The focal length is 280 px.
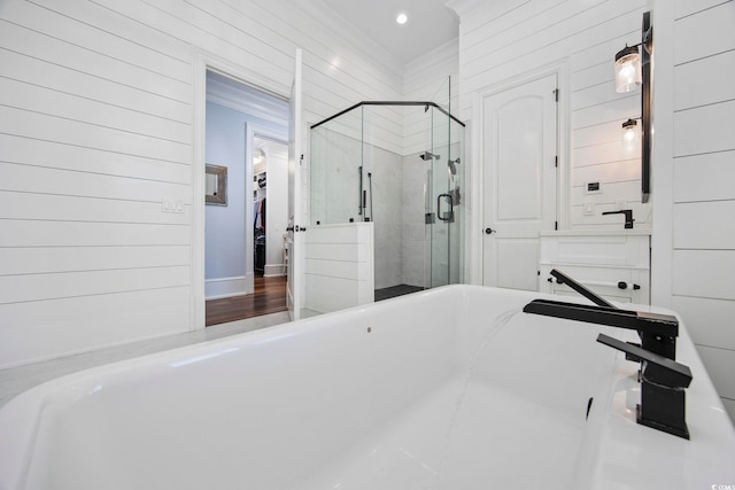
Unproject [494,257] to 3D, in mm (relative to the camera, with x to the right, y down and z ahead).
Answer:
(1258, 125, 2799)

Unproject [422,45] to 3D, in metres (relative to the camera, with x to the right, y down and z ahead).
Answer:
(0.71, -2.62, 3.70)

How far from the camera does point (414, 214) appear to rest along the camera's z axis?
12.5 ft

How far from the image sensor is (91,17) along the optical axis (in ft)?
6.30

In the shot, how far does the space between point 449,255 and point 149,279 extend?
104 inches

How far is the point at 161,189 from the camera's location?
7.19ft

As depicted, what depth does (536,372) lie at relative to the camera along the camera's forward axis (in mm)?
1351

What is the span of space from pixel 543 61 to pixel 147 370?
3.44 m

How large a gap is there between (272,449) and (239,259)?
11.6 ft

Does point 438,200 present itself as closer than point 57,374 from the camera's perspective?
No

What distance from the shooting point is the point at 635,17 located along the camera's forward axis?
211 cm

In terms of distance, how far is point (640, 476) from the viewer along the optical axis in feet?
1.24

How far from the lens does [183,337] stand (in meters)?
2.18

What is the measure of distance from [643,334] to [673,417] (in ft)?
0.71

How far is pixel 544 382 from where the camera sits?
132 cm

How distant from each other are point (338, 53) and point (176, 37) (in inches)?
68.8

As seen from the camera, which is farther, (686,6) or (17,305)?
(17,305)

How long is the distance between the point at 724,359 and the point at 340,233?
7.12 ft

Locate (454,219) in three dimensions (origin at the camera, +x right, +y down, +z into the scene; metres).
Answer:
(0.92, -0.27, 2.99)

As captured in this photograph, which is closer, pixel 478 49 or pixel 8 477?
pixel 8 477

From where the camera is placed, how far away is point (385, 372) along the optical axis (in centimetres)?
117

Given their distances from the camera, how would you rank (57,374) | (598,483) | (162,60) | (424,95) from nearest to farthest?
(598,483) → (57,374) → (162,60) → (424,95)

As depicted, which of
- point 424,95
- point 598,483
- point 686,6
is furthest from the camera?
point 424,95
